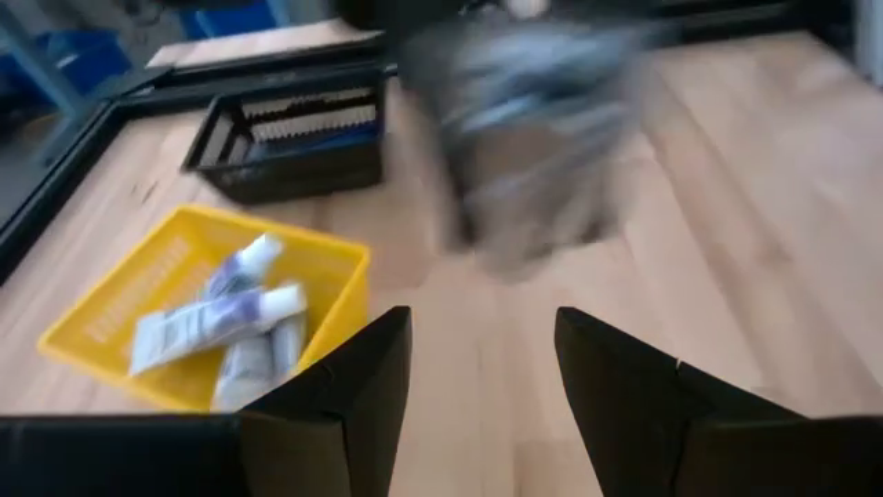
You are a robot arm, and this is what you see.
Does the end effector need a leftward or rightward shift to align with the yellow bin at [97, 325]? left
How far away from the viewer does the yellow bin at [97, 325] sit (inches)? 10.0 in
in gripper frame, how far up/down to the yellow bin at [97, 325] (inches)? down 2.8 in
